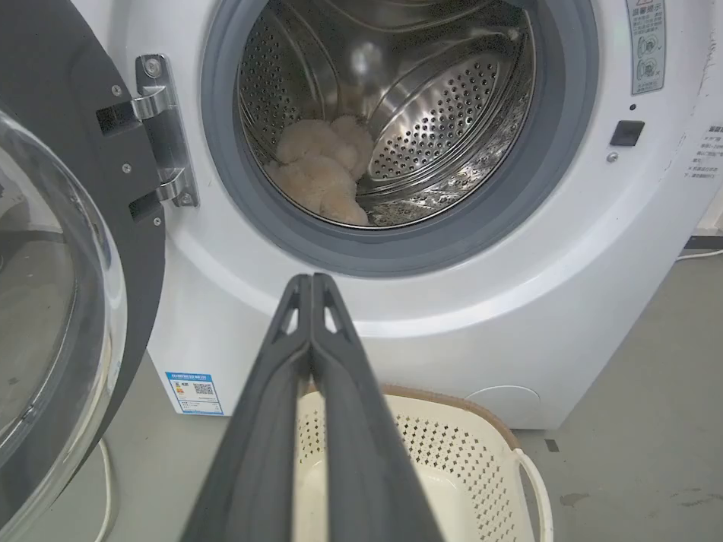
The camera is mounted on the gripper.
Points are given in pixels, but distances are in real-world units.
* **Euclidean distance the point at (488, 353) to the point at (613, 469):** 31.8 cm
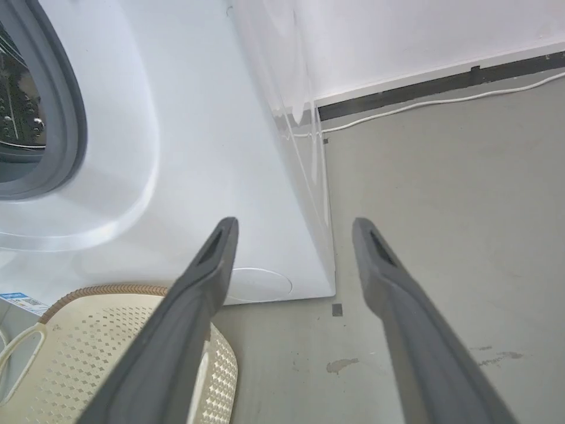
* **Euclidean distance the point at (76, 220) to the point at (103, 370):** 29.6 cm
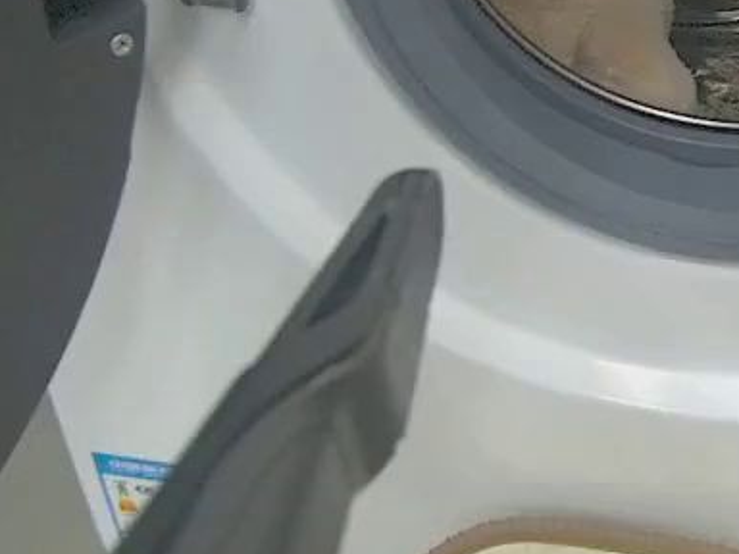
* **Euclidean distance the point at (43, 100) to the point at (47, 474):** 45.5 cm
